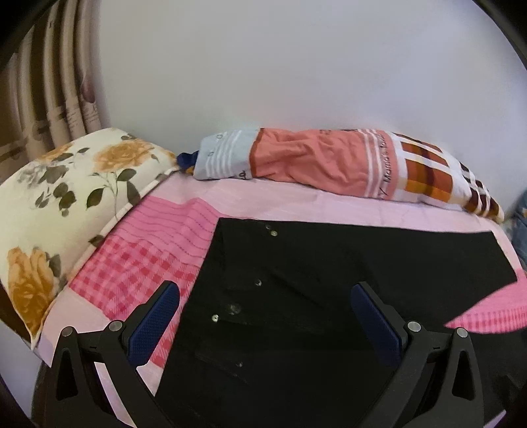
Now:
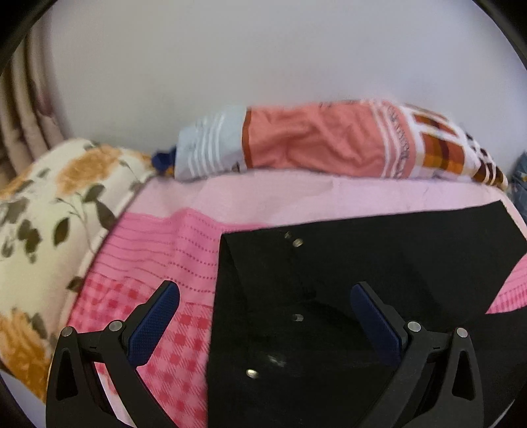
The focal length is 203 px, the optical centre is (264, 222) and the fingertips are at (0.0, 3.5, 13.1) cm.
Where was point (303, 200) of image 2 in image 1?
[289, 205]
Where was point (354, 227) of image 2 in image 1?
[324, 230]
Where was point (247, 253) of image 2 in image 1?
[234, 236]
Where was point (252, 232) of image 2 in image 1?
[242, 221]
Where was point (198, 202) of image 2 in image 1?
[207, 195]
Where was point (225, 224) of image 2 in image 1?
[224, 214]
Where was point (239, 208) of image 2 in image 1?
[237, 204]
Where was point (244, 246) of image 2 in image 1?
[233, 228]
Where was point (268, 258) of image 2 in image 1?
[249, 240]
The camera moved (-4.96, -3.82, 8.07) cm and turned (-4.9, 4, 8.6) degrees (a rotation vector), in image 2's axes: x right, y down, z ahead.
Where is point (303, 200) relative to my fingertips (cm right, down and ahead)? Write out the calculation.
In image 1: (289, 205)
Lens distortion: small
Without the rotation = (289, 205) rotated by (4.9, -4, -8.6) degrees = (271, 185)
Shift in x = 271 - 303 = -32 px
Pixels from centre = 271 - 264 = 7 px
Depth = (focal length * move right - pixels from centre * move ahead) / shift = (203 * (-4.96) - 7 * 8.07) / (-32) = (-1006.88 - 56.49) / (-32) = -1063.37 / (-32) = 33.2 cm
Right of the camera ≈ 6.6 cm
Down from the camera ≈ -3.7 cm
From the fingertips = (right, down, depth) - fingertips = (6.6, -3.7, 33.2) - (0.0, 3.5, 13.1) = (6.6, -7.2, 20.1) cm
Between the fingers? no
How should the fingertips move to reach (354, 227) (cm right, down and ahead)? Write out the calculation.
In image 1: (324, 230)
Lens distortion: too large to triangulate
Depth by eye ≈ 27.0 cm
Right of the camera ≈ 13.0 cm
Down from the camera ≈ 0.7 cm
From the fingertips = (right, down, depth) - fingertips = (13.0, 0.7, 27.0) - (0.0, 3.5, 13.1) = (13.0, -2.8, 13.9) cm
Between the fingers? no
